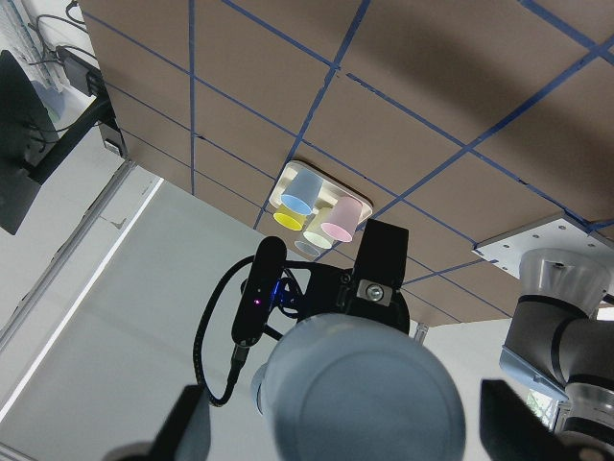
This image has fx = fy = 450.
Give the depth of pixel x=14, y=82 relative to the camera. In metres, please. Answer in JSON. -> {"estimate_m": 1.067}
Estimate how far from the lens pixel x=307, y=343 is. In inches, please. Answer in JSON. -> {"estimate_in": 6.1}
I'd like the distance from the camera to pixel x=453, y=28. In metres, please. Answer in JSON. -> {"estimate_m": 0.518}
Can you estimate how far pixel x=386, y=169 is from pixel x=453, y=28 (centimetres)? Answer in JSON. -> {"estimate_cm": 34.6}
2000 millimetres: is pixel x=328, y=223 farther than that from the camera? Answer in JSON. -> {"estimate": false}
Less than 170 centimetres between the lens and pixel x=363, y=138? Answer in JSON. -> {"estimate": true}
